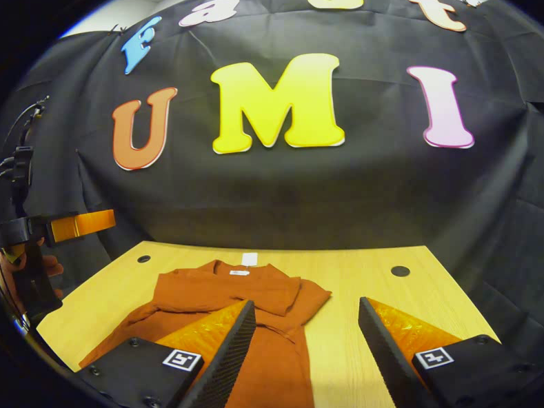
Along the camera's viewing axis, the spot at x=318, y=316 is 16 inches out.
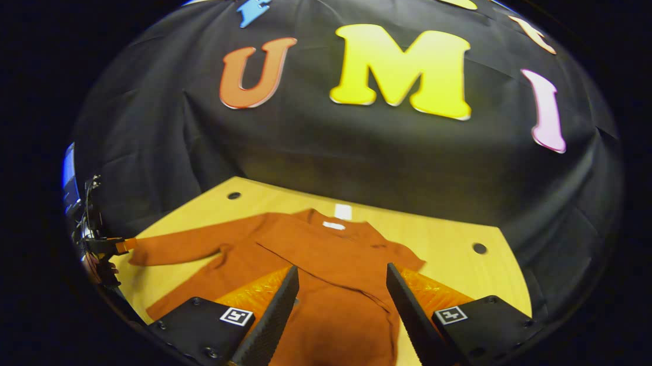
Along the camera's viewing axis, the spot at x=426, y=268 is 14 inches out.
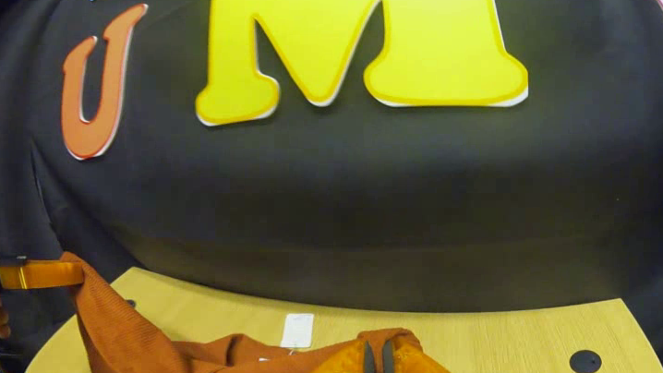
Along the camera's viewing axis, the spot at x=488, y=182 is 11 inches out.
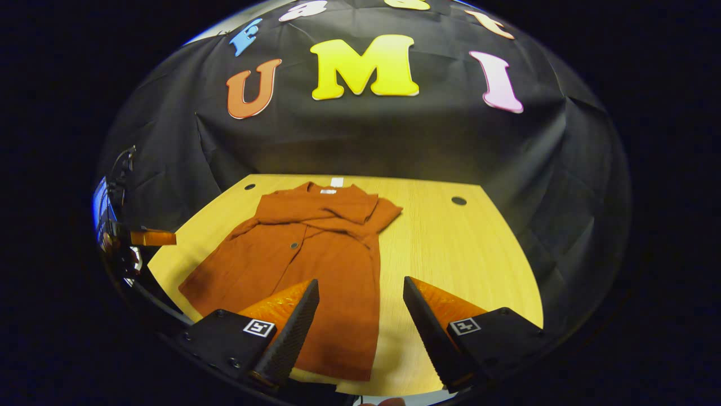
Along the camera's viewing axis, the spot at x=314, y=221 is 18 inches out.
